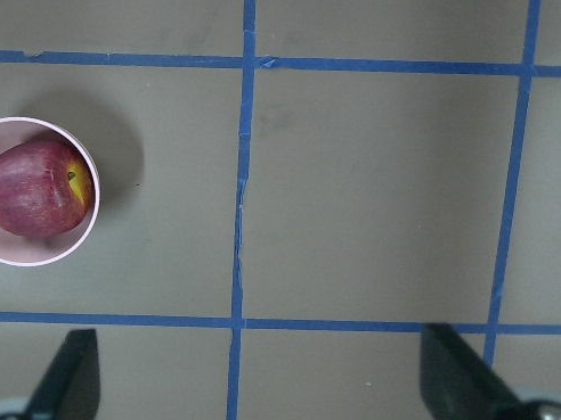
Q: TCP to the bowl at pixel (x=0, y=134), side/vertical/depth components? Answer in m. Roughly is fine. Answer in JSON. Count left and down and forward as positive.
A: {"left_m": 0.19, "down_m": -0.04, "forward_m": 0.28}
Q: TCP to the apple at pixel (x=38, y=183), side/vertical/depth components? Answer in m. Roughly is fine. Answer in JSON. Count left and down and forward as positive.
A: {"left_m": 0.15, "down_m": -0.01, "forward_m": 0.25}
